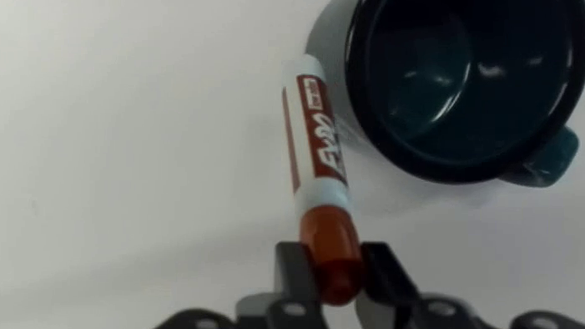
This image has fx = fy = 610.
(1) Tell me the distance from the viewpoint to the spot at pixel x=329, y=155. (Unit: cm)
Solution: I'd say 19.8 centimetres.
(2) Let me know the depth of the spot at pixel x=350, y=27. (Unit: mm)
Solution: I'd estimate 251 millimetres.
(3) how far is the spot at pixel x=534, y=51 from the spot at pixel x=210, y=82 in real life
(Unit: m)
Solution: I'd say 0.154 metres.
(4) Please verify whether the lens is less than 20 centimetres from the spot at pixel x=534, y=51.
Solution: no
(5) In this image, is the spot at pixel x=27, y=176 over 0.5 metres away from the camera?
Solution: no
